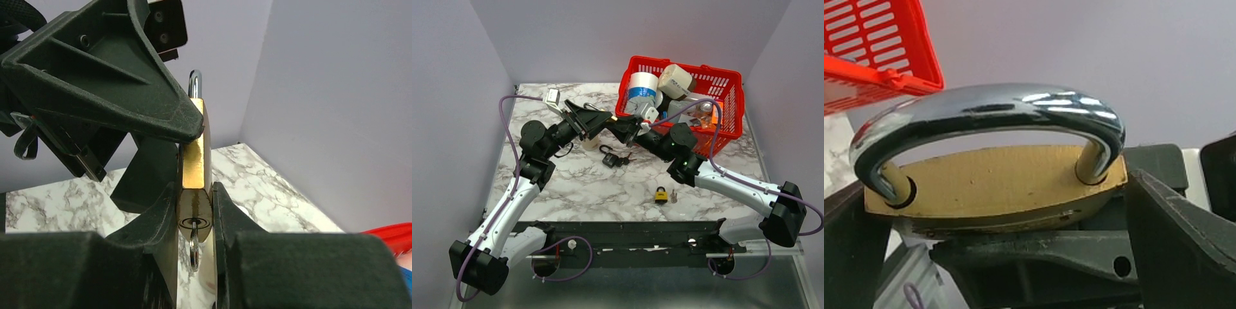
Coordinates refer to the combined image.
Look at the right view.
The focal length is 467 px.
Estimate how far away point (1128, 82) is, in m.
0.790
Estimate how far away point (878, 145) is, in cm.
8.5
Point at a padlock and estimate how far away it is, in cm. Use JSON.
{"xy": [995, 183], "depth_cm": 11.5}
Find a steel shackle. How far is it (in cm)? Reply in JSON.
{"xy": [989, 106], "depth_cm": 8.0}
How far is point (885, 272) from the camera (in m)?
0.748
